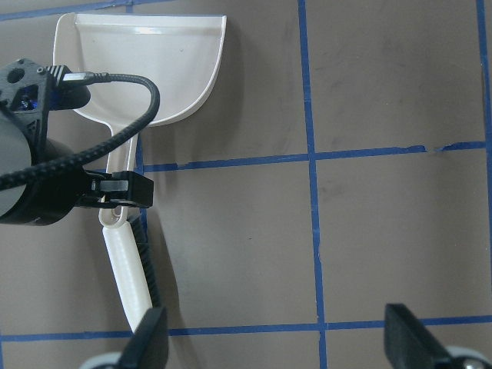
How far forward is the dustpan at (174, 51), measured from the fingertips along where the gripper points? 359 millimetres
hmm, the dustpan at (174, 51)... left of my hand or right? Left
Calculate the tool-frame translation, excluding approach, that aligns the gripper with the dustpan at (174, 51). 115 millimetres left, 212 millimetres up
